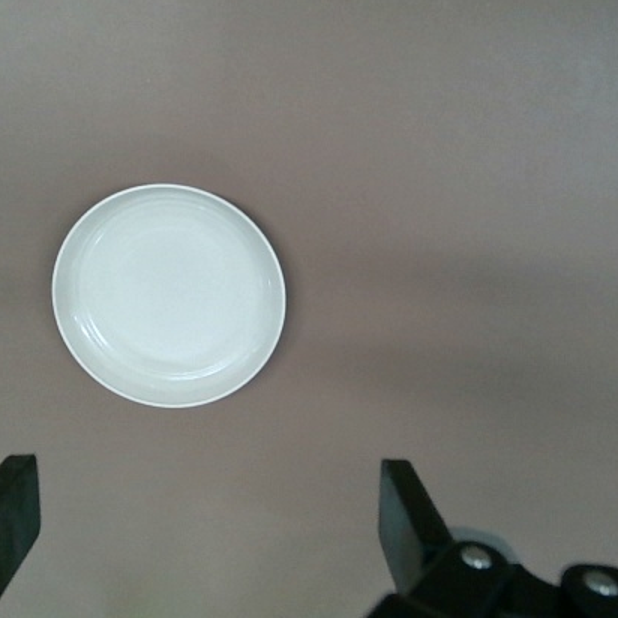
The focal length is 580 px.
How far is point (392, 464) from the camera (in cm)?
14.3
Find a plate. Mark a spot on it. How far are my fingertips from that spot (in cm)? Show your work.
Where the fingertips would meet: at (214, 471), depth ≈ 16.4 cm
Plate: at (167, 279), depth ≈ 50.8 cm
Forward = object depth - fingertip depth = 50.8 - 16.4 = 34.4 cm
Right of the fingertips ≈ -6.4 cm
Down from the fingertips ≈ -4.3 cm
Distance = √(forward² + right² + down²) = √(34.4² + (-6.4)² + (-4.3)²) = 35.3 cm
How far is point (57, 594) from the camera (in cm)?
60.0
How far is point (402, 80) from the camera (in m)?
0.465
